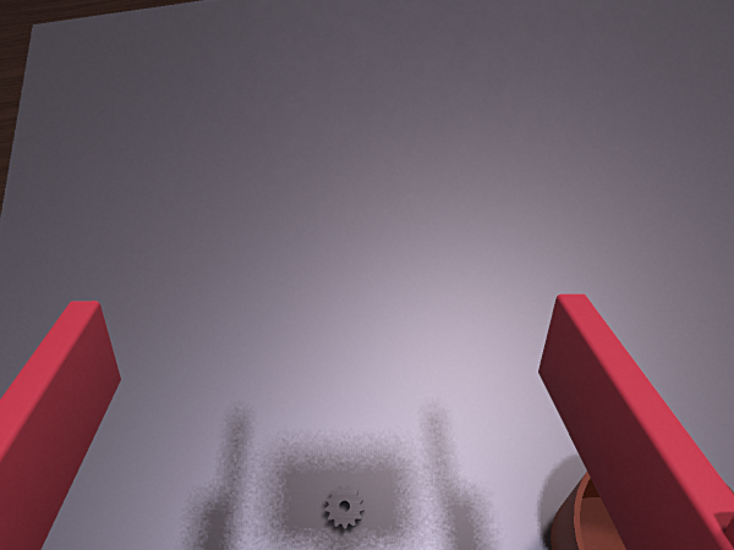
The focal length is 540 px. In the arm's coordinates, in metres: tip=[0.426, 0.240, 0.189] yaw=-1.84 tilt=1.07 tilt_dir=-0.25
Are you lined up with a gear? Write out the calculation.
Gear: at (338, 501)
Going straight down, the gripper lands at: (350, 497)
Error right in the picture ≈ -0.008 m
Error up in the picture ≈ -0.003 m
Picture right, in the arm's axes = (cos(yaw), sin(yaw)) = (cos(-1.84), sin(-1.84)) = (-0.266, -0.964)
Picture up, in the arm's axes = (-sin(yaw), cos(yaw)) = (0.964, -0.266)
Move = error right · picture right + error up · picture up = -0.008 · (-0.266, -0.964) + (-0.003) · (0.964, -0.266) = (-0.001, 0.009) m
Target = tip + move = (0.426, 0.240) + (-0.001, 0.009) = (0.425, 0.249) m
Length of the move = √((-0.001)² + 0.009²) = 0.009 m
Lined up (within 0.02 m)? 0.009 < 0.02, so yes
